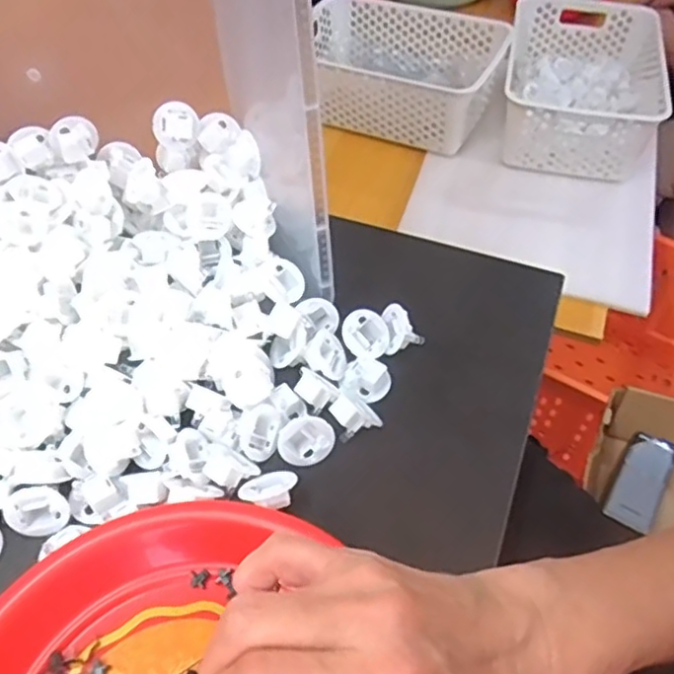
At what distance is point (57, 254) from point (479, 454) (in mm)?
302

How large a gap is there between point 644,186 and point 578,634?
0.828 meters

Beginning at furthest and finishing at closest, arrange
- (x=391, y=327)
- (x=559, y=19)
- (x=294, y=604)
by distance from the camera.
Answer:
(x=559, y=19)
(x=391, y=327)
(x=294, y=604)

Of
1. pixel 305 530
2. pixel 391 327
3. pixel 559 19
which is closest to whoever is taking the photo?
pixel 305 530

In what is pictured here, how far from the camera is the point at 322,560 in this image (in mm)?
246

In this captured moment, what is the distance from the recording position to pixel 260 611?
0.212 meters

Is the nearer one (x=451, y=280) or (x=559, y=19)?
(x=451, y=280)

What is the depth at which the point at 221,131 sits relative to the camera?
0.477 m

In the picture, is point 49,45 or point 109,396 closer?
point 109,396

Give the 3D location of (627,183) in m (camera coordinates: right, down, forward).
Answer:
(0.408, -0.216, 0.934)

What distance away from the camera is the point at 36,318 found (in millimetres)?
400

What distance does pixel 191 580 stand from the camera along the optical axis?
340mm

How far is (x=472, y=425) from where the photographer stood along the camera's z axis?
40.4 centimetres

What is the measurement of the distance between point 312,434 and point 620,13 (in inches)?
38.81

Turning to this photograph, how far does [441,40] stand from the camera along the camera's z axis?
1039mm

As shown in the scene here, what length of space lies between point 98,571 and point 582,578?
237mm

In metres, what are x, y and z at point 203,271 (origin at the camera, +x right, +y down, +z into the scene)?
(-0.093, -0.046, 0.455)

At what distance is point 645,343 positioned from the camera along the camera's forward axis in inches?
54.51

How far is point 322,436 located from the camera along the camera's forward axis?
0.382 metres

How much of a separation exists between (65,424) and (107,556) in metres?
0.087

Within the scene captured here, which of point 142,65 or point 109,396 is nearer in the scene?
point 109,396

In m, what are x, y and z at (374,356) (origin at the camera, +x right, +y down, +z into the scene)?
(0.024, 0.013, 0.426)

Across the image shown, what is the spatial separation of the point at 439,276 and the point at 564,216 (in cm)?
50.5
